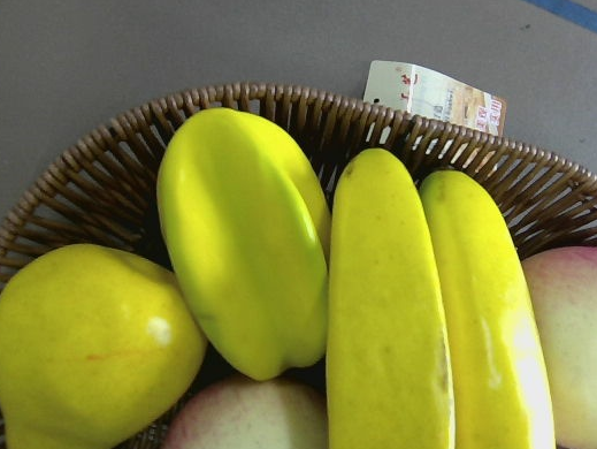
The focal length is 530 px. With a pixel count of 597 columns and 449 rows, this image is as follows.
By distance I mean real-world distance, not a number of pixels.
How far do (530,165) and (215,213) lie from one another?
5.41 inches

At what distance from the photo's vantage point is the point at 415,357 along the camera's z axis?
15.3 centimetres

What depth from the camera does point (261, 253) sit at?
180 millimetres

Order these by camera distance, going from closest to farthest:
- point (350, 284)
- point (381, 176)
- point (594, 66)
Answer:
1. point (350, 284)
2. point (381, 176)
3. point (594, 66)

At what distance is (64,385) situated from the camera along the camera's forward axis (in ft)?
0.516

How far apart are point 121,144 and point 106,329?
0.082 meters

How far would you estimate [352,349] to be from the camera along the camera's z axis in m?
0.159

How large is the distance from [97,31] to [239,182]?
120mm

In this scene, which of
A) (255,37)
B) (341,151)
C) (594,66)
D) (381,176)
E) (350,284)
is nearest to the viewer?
(350,284)

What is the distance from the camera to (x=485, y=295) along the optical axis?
0.174 m

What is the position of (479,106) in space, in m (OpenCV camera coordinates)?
(0.089, -0.058, 0.265)

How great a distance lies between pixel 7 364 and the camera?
0.161 m

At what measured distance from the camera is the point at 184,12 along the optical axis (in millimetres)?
247

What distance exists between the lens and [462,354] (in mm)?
168

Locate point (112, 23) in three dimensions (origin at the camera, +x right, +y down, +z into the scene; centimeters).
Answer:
(-8.5, -9.1, 24.3)

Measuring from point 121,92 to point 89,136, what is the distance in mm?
52

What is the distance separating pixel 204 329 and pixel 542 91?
0.684 ft

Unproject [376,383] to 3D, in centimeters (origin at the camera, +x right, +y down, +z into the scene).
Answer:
(2.2, 4.6, 15.2)

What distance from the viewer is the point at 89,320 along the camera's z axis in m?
0.161

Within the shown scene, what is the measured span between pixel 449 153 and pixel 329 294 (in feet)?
0.292

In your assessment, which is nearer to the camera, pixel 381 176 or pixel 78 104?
pixel 381 176

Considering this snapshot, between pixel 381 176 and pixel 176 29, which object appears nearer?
pixel 381 176

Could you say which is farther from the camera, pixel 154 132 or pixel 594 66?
pixel 594 66
